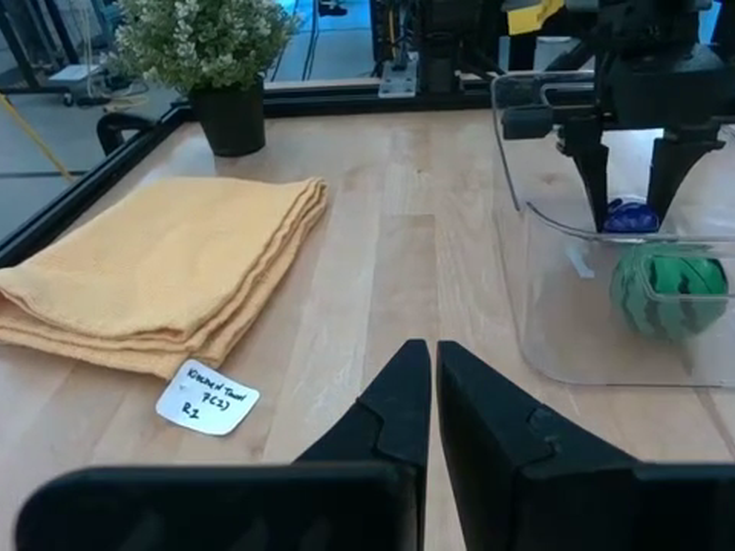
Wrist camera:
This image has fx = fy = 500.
What is the depth value of the point at (x=424, y=294) in inches? Answer: 13.9
Is the point at (x=310, y=164) nearer than 30 in to the camera or not? Answer: yes
which is nearer, the point at (x=604, y=397) or the point at (x=118, y=346) Answer: point at (x=604, y=397)
How far does the point at (x=182, y=58) lie from the point of view of this shot in inches? Answer: 18.4
Is the point at (x=594, y=170) nearer to the camera than the point at (x=553, y=247), or the other way round? Answer: point at (x=553, y=247)
